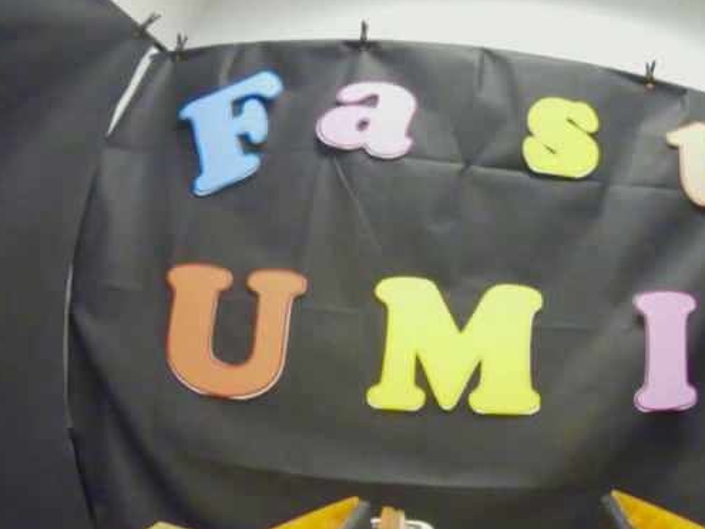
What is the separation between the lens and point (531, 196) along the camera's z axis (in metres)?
0.983

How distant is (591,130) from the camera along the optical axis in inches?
40.02

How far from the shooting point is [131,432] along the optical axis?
950 mm

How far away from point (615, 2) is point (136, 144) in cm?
163.6

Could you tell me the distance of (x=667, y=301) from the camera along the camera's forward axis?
836 mm

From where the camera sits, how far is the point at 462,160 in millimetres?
1041

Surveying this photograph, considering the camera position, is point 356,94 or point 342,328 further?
point 356,94

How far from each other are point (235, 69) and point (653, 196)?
121.8 centimetres

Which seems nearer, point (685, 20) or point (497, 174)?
point (497, 174)

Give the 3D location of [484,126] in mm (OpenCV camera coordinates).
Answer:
(298, -391, 1060)

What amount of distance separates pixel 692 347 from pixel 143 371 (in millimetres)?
1245

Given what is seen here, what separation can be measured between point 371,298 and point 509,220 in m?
0.356

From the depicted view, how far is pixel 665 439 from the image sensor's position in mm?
755

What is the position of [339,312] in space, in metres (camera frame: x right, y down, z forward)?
(-0.028, 0.113, 0.966)

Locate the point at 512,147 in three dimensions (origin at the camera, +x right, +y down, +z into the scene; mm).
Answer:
(358, -325, 1030)

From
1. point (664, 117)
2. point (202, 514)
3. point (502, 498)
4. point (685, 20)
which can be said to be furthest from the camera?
point (685, 20)

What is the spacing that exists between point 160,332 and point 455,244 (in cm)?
70.9

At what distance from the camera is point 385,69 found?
1.179 metres

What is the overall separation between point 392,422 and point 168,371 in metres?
0.524

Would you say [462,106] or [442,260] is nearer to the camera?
[442,260]

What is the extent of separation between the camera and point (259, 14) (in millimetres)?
1438

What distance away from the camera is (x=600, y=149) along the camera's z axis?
39.43 inches

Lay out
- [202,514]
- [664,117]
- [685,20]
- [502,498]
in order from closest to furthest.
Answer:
[502,498] → [202,514] → [664,117] → [685,20]
